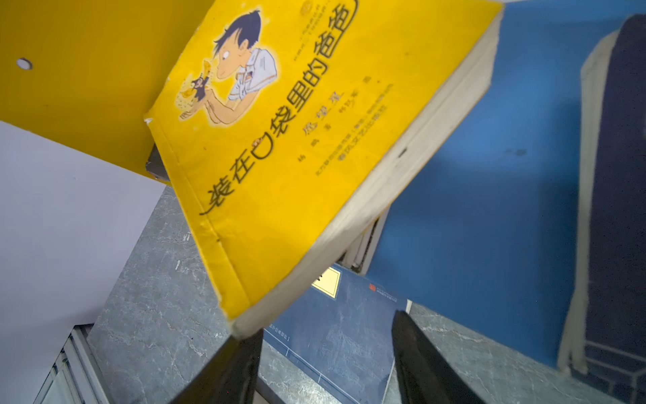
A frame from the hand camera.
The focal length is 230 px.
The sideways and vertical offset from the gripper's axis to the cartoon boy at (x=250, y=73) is 4.6 cm to the left and 8.9 cm up.
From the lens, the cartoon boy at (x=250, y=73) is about 13.6 cm away.
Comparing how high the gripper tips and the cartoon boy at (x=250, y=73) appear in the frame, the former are lower.
